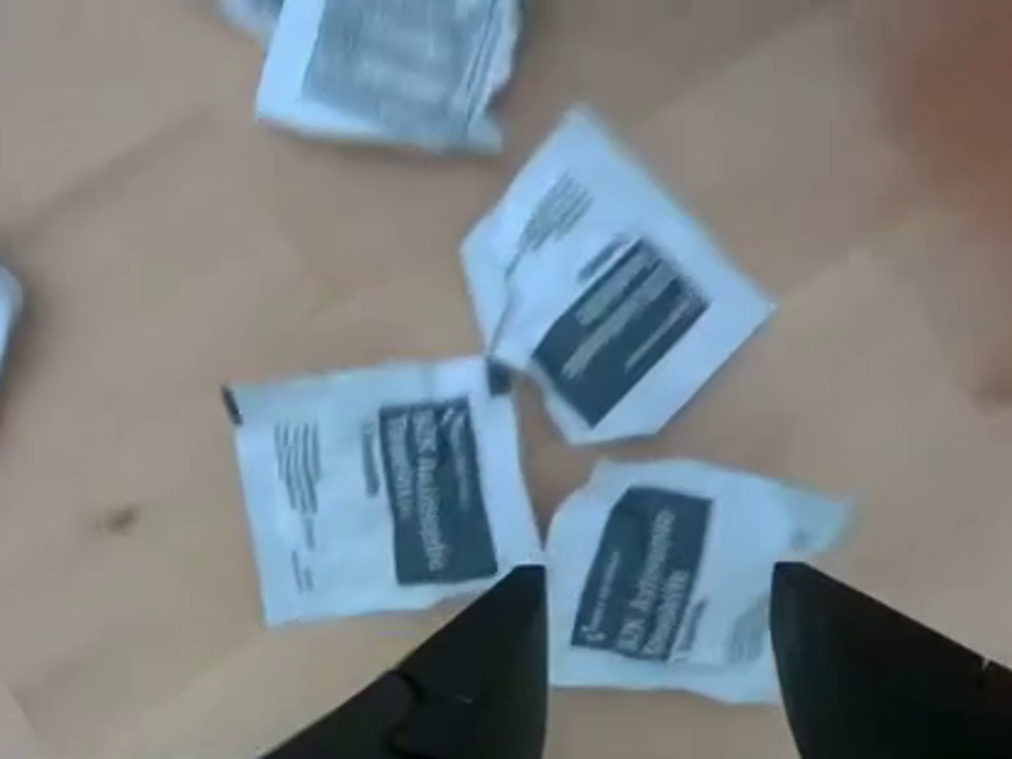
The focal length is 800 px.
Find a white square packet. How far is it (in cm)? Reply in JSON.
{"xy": [675, 531], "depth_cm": 15.6}
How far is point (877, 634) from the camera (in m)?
0.08
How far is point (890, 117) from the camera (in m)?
0.17
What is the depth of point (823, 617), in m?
0.09
